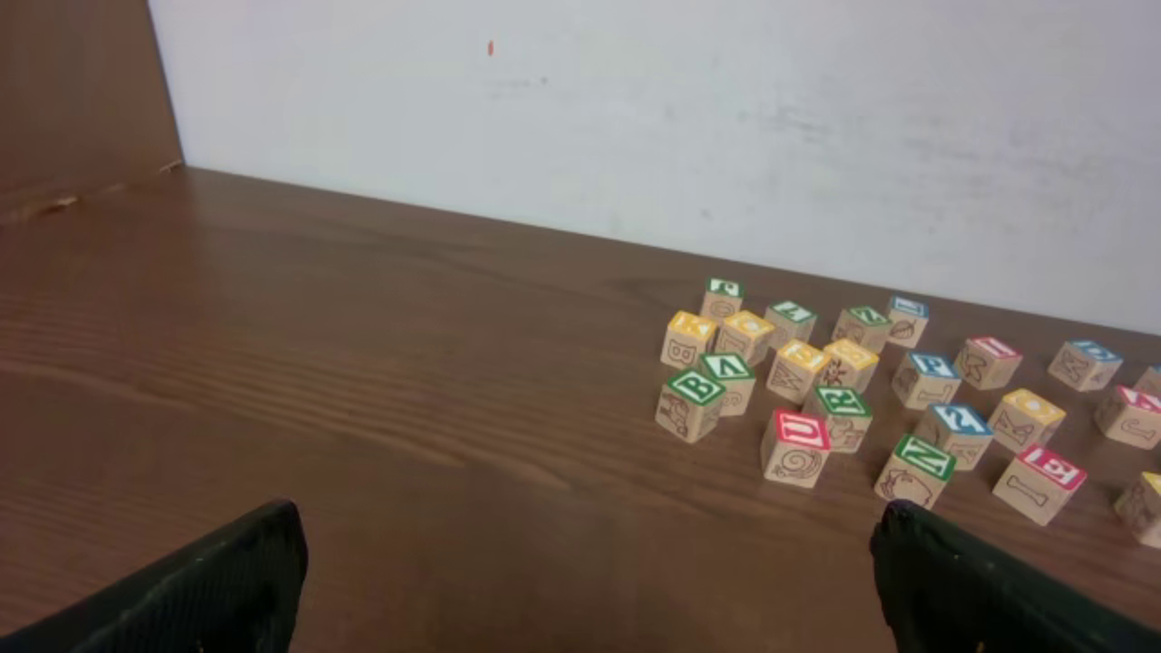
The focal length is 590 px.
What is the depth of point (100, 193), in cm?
57.1
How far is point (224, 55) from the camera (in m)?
0.600
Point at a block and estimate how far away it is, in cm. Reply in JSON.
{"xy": [1042, 479], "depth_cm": 33.3}
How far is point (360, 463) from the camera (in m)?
0.319
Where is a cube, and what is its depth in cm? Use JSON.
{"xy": [795, 441], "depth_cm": 33.1}
